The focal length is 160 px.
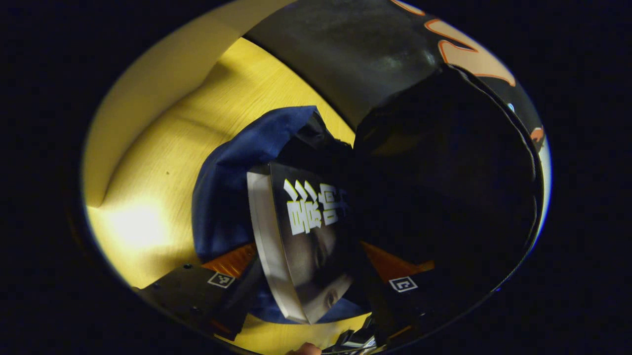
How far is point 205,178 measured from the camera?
3.90 inches

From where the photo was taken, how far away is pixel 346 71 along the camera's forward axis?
24.8 centimetres

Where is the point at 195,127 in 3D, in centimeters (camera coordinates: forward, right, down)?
(12.2, -12.9, -6.5)

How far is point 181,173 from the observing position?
111 millimetres

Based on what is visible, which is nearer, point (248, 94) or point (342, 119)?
point (248, 94)

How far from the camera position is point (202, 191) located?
0.321 ft

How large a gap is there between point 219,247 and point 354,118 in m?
0.425

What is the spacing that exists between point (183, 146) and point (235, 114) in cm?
8.2

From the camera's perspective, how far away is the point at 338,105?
35.8 centimetres

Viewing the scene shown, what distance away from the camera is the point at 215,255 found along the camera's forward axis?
0.320ft

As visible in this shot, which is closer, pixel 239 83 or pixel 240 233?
pixel 240 233

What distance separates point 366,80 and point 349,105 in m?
0.096

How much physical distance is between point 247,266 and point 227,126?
16.7 centimetres

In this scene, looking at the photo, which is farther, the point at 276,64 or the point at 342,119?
the point at 342,119

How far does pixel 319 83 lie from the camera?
300 mm

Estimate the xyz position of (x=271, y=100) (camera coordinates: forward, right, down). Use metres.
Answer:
(0.215, -0.072, -0.145)

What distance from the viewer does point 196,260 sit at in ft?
0.340

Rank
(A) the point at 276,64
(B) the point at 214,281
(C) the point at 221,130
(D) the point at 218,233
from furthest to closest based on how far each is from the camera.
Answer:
(A) the point at 276,64
(C) the point at 221,130
(D) the point at 218,233
(B) the point at 214,281

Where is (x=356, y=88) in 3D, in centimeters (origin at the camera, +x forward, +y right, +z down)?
(28.9, 9.0, -23.5)

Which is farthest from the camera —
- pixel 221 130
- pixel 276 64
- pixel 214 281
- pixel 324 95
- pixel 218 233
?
pixel 324 95

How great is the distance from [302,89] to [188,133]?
256mm

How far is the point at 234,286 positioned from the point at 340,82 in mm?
400

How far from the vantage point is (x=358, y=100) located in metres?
0.323
